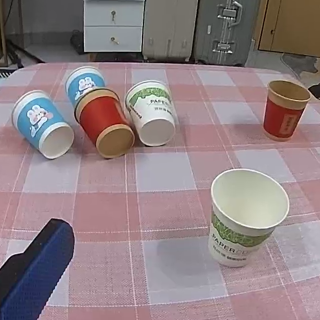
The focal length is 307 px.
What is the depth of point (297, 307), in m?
0.263
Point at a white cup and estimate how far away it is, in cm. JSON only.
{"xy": [153, 113], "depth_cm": 42.9}
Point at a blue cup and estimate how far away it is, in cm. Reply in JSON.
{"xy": [42, 124], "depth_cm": 37.1}
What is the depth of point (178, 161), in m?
0.433
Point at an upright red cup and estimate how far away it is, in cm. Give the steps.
Position in the image: (284, 109)
Endpoints: (265, 105), (302, 115)
Size in pixels = √((302 − 265)² + (115 − 105)²) = 38 px
Real size ≈ 6.2 cm
Depth = focal length × real size / size in pixels = 307 × 6.2 / 38 = 50.1 cm
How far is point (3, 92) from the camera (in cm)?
53.1
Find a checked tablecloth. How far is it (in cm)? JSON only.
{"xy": [159, 318], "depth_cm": 24.1}
